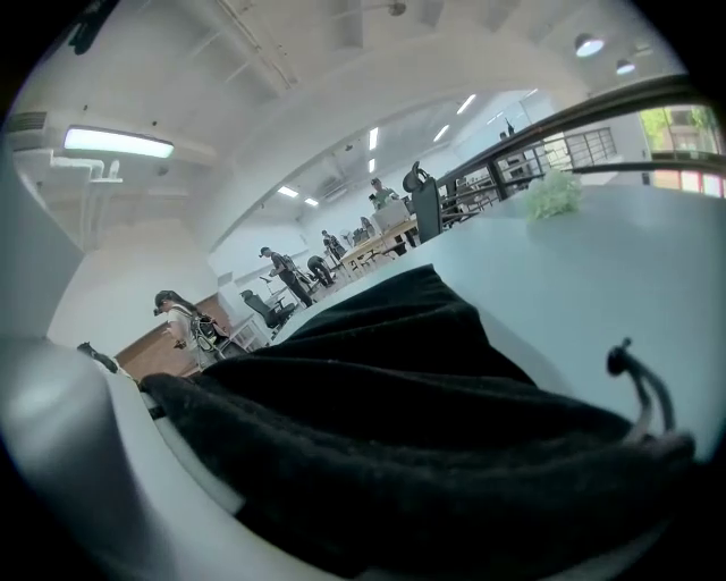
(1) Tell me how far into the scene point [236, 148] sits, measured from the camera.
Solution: Around 1.849 m.
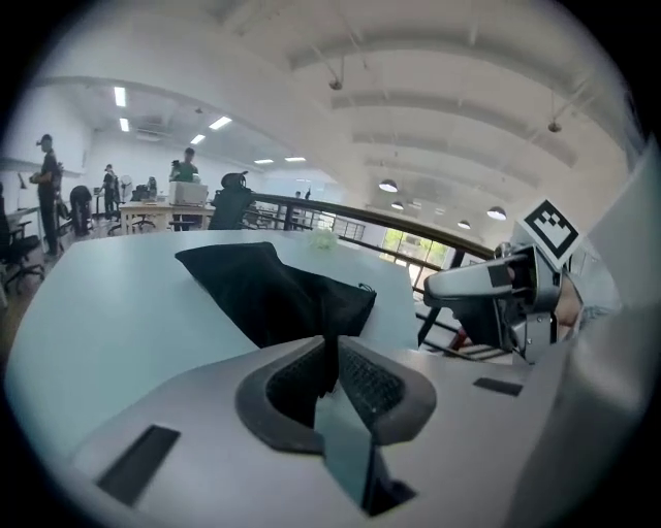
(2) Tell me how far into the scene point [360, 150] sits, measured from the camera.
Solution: Around 4.389 m.
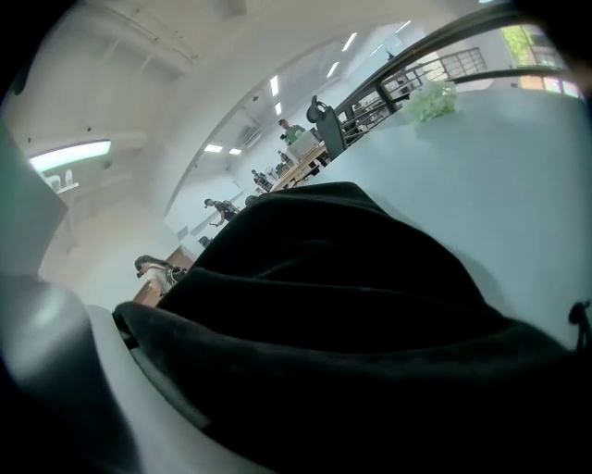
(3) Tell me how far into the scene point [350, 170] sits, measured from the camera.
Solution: Around 0.368 m.
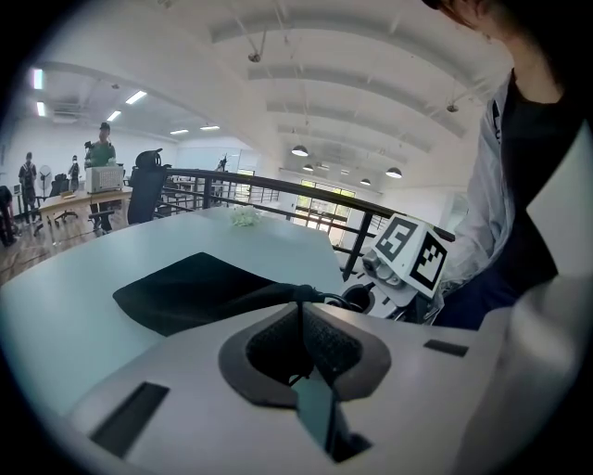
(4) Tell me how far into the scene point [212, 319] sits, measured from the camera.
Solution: Around 0.179 m.
